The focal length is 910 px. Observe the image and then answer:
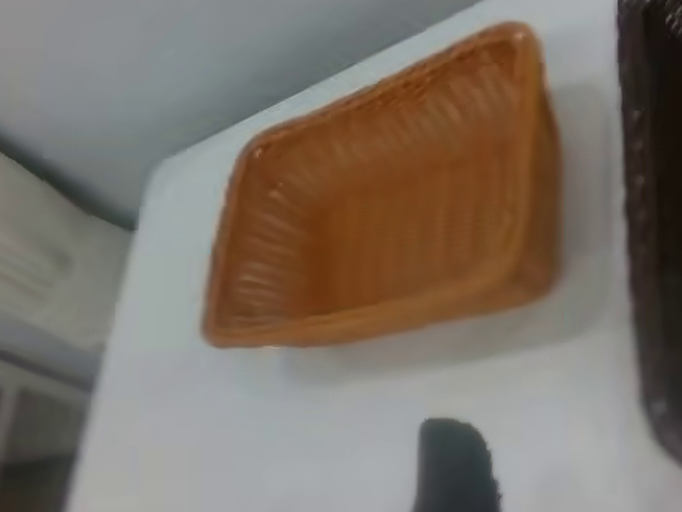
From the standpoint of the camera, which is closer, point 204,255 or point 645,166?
point 645,166

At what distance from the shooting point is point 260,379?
757 mm

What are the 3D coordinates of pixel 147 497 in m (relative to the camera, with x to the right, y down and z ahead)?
(-0.170, 0.212, 0.802)

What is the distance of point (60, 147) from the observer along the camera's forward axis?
1.03 meters

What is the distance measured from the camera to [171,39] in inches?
34.35

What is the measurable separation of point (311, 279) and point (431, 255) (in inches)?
4.61

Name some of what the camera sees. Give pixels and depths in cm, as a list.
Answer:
- brown basket (391,192): 72.6 cm

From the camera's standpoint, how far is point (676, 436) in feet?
1.28

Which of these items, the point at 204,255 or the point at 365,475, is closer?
the point at 365,475

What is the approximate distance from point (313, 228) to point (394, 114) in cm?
13.3

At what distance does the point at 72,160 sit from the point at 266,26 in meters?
0.33

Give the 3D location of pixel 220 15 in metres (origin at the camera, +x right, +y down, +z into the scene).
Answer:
(-0.112, -0.224, 0.843)

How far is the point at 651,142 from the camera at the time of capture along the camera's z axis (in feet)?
1.55

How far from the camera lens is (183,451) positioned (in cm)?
79.2

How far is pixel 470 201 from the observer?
0.66 metres

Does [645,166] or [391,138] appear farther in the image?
[391,138]

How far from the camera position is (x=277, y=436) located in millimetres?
717

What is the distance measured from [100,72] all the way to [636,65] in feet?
1.92
